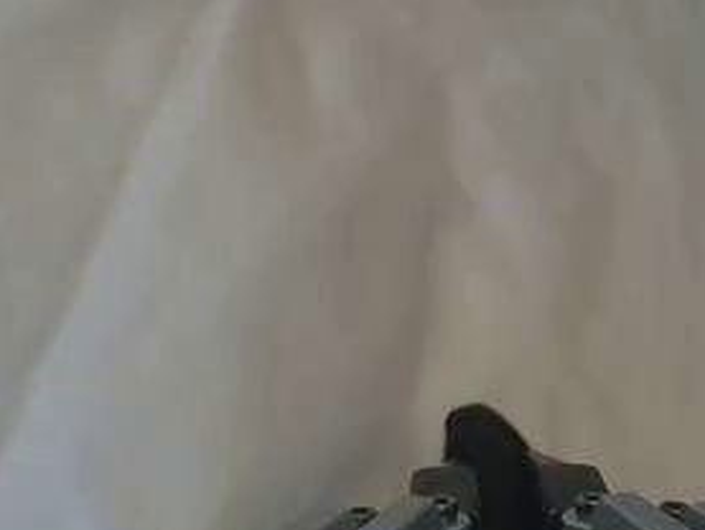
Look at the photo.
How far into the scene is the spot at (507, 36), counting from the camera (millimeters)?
around 452 mm
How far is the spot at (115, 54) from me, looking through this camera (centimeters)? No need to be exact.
around 29 cm
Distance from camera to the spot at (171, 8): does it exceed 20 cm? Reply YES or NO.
YES
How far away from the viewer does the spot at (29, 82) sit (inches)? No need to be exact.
around 10 in
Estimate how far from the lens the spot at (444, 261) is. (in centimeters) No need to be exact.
around 32 cm
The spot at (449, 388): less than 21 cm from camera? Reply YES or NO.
NO
